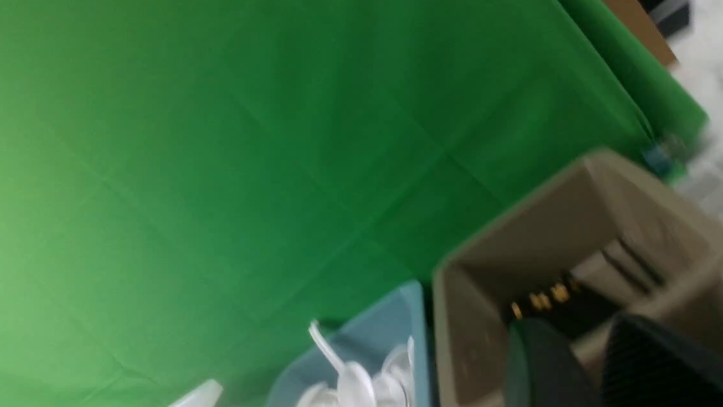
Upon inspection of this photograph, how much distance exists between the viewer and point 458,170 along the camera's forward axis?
0.639 metres

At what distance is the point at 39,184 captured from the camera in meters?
0.659

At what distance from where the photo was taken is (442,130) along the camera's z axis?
24.62 inches

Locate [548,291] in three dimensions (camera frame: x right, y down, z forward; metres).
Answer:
(0.200, 0.094, 0.623)

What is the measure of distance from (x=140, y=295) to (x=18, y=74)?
0.910ft

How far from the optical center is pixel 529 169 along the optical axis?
2.072 feet

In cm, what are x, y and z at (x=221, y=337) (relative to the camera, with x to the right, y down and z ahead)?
(-17.3, 16.6, 72.3)

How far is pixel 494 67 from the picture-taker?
60.0 cm

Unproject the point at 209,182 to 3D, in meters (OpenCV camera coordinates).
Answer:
(-0.169, -0.023, 0.646)

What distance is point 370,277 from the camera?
692mm

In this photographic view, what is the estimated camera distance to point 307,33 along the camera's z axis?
0.584 meters

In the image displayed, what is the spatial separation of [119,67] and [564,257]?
0.509 metres

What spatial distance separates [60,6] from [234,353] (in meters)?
0.433

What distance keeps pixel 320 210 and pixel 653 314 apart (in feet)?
1.252

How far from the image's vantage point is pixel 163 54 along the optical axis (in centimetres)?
59.7

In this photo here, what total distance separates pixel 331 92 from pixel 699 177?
37.8 centimetres

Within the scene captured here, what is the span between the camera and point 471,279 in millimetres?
649

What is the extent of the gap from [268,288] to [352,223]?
129 mm
